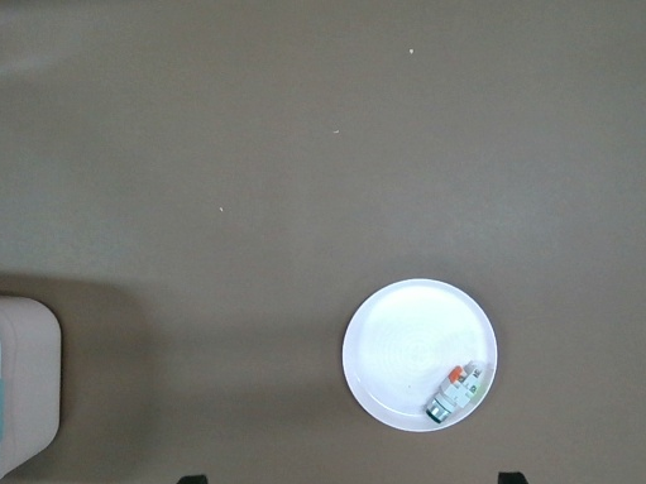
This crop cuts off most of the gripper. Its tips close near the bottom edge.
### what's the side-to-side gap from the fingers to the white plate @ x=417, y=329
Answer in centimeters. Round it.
Close to 5 cm right.

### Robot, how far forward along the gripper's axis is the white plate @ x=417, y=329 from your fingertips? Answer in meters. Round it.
Estimated 0.43 m.

